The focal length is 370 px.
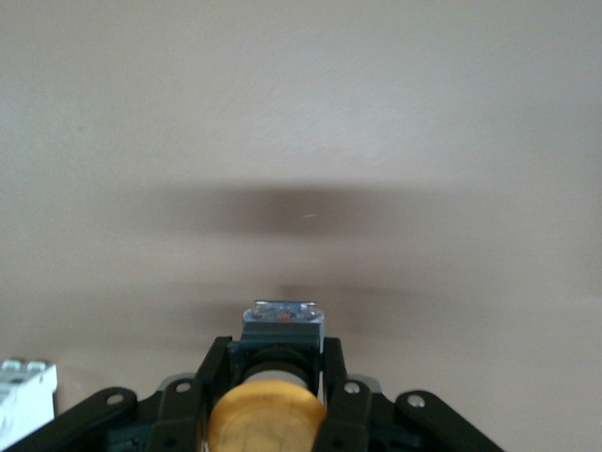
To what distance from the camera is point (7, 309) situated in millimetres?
236

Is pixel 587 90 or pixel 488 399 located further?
pixel 488 399

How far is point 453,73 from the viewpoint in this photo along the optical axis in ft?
0.662

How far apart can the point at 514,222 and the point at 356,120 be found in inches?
4.39

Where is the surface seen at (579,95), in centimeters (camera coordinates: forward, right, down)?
(20.1, 15.4, -7.3)

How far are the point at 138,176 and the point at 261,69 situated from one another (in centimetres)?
9.7

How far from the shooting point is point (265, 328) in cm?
15.1

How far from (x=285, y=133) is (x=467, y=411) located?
0.210m

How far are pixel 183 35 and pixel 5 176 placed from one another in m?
0.141

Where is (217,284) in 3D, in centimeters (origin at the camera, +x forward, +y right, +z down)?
(22.7, -5.3, 3.6)

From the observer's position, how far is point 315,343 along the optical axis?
0.474ft

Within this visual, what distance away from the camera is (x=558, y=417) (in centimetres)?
23.2

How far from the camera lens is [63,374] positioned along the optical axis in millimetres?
242

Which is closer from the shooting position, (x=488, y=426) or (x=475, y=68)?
(x=475, y=68)

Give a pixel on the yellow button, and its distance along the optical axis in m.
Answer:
[268, 420], 0.106 m

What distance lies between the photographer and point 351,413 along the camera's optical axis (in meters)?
0.103

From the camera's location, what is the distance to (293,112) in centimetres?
20.9
